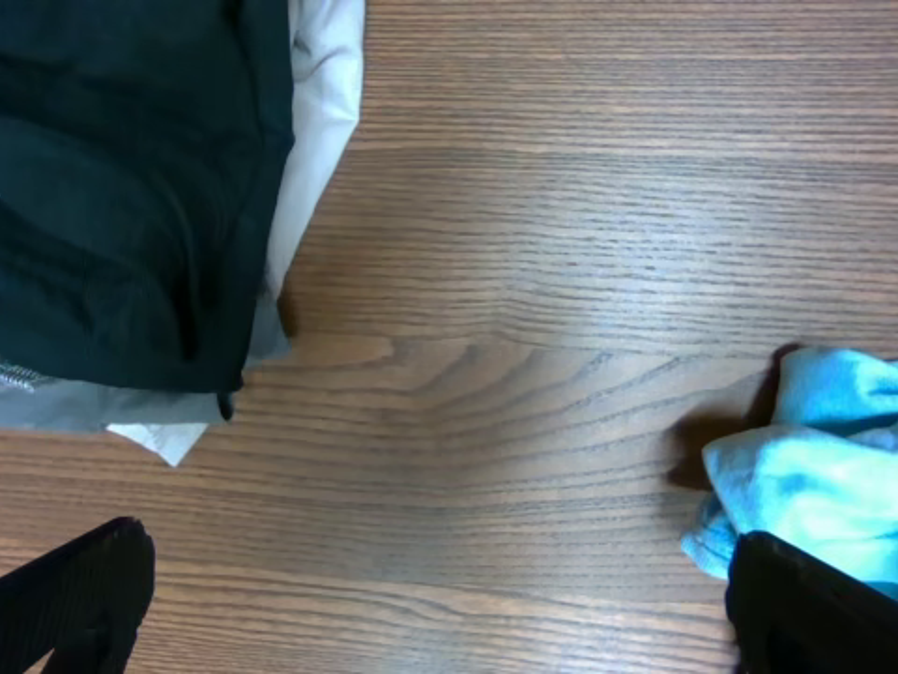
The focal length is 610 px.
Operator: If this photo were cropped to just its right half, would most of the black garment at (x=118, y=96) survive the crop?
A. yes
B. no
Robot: B.
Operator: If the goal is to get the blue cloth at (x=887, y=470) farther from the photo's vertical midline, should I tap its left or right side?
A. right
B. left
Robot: B.
